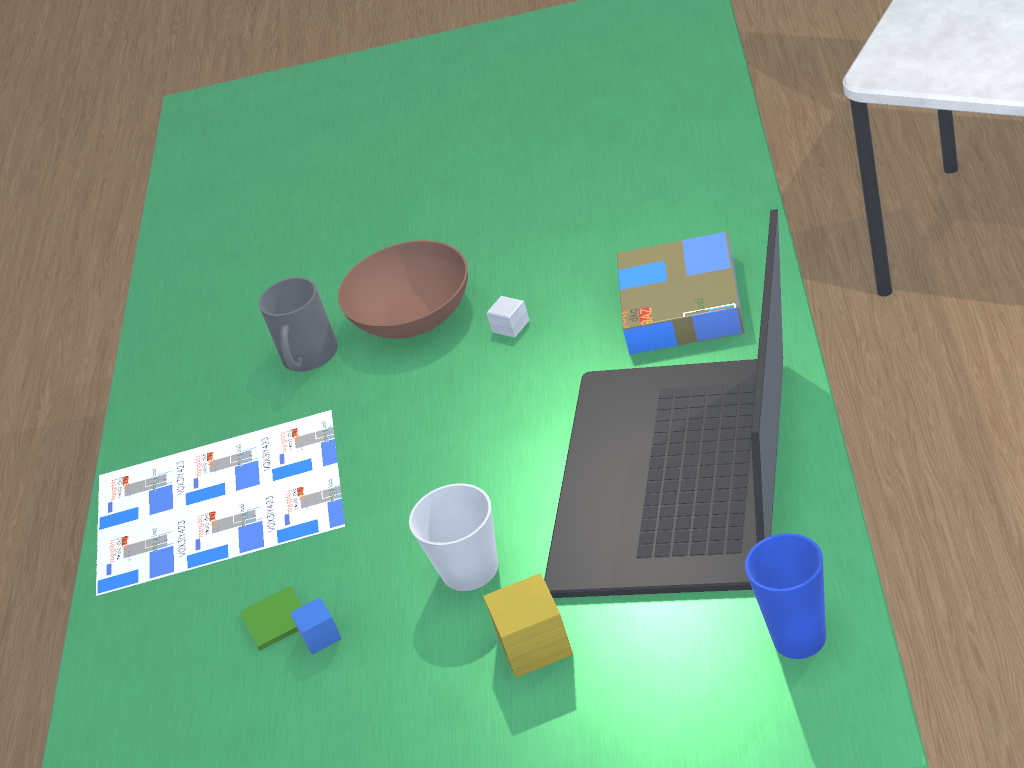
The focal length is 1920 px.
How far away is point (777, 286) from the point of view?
6.833 feet

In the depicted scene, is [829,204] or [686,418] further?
[829,204]

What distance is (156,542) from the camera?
2.242 m

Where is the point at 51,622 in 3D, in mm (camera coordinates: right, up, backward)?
(-813, -421, -3397)

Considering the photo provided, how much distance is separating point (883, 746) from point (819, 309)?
6.006 feet

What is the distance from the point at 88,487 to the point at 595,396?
169.0cm

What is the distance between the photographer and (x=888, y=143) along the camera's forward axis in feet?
12.723

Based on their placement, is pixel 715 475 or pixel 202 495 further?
pixel 202 495

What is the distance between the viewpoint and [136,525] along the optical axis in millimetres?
2273

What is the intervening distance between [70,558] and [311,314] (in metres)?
1.331

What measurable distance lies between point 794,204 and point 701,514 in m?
1.851

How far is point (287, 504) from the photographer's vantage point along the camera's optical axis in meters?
2.238

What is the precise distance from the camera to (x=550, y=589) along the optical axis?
2.023m

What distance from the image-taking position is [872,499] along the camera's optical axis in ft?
10.360

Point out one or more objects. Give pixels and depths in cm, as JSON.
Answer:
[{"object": "laptop", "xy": [672, 470], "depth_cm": 211.3}, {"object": "box", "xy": [679, 293], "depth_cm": 229.4}]

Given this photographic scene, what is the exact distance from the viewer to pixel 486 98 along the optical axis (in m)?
2.801

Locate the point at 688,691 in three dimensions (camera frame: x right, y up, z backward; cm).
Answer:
(17.4, -30.3, -189.4)

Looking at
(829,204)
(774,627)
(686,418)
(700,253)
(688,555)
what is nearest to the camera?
(774,627)
